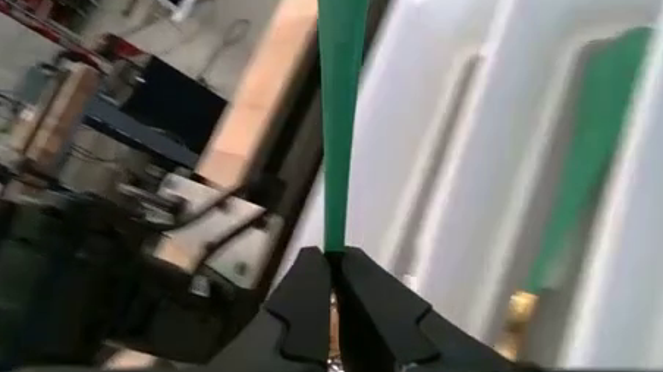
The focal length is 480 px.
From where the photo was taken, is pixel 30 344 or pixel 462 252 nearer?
pixel 462 252

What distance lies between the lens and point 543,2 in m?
0.199

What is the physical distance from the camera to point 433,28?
23.6 cm

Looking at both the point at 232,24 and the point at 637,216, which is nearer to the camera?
the point at 637,216

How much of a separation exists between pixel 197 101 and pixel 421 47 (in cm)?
203.9

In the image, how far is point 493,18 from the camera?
0.223 metres

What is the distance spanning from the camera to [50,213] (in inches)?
9.04

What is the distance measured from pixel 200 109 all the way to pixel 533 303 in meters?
2.117

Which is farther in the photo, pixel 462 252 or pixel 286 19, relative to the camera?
pixel 286 19

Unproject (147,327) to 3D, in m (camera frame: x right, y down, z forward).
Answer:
(-0.104, 0.080, 0.262)

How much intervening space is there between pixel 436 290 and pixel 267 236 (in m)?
0.142

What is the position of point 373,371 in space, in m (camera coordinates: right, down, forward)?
(0.007, 0.030, 0.078)

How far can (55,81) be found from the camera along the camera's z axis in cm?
151.1

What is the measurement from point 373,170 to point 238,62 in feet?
8.581

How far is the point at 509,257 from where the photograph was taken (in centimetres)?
19.5

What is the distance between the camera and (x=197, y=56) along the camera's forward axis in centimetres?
322.5

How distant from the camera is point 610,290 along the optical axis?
0.137 metres

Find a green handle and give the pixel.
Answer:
(341, 87)
